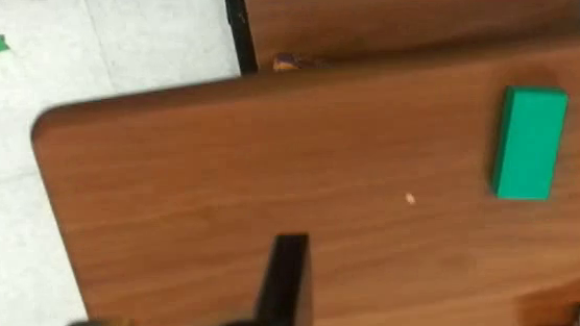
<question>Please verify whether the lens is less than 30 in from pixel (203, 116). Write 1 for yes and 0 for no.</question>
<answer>1</answer>
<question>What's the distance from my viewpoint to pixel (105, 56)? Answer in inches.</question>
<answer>Roughly 46.7 in.</answer>
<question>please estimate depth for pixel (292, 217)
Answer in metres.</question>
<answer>Roughly 0.428 m.</answer>
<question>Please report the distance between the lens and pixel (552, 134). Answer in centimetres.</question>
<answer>Roughly 39.0 cm.</answer>
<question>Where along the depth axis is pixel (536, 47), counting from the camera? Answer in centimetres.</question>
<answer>Roughly 39.3 cm.</answer>
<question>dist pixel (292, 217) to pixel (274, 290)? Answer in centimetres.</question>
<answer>Roughly 29.5 cm.</answer>
